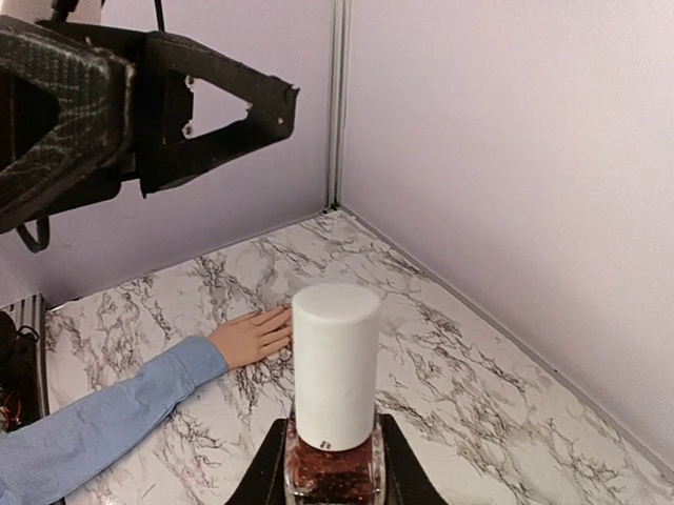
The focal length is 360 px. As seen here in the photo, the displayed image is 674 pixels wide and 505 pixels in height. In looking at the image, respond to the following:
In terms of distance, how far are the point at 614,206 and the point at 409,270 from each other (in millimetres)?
402

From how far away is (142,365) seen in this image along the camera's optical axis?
0.445 m

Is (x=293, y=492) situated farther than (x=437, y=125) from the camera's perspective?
No

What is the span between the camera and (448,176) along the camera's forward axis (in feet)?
2.016

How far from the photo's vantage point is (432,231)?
68.6 centimetres

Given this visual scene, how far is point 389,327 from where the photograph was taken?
1.904ft

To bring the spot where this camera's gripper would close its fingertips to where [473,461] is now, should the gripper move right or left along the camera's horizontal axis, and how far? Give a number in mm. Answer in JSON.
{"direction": "right", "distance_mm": 187}

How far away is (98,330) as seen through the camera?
1.752 feet

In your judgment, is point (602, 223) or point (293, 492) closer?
point (293, 492)

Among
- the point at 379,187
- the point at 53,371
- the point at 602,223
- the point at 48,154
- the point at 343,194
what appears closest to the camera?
the point at 48,154

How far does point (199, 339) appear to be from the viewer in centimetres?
50.0

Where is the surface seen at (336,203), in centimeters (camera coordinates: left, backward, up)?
(-2.3, -92.7, 11.8)

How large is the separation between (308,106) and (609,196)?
618 mm

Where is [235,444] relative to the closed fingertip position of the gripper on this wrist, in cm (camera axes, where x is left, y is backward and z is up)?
(11.8, -31.1, -19.5)

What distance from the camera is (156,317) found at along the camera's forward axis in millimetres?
574

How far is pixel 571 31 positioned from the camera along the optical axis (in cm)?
34.3

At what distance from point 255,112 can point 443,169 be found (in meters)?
0.570

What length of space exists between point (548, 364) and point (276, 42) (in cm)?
78.5

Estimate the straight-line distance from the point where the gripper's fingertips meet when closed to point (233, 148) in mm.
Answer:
92

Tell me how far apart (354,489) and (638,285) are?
20.29 inches

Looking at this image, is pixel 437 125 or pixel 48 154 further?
pixel 437 125

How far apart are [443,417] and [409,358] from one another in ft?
0.366

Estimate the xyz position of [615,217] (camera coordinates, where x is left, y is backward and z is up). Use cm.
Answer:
(-38.5, -37.9, 4.3)

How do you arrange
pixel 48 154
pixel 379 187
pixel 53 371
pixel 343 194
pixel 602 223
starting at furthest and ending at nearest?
1. pixel 343 194
2. pixel 379 187
3. pixel 53 371
4. pixel 602 223
5. pixel 48 154

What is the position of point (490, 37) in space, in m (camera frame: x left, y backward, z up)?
(-0.246, -0.448, 0.322)

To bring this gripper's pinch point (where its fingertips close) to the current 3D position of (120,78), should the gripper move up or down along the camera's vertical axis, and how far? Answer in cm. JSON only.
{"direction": "up", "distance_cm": 8.1}

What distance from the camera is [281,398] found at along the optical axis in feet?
1.532
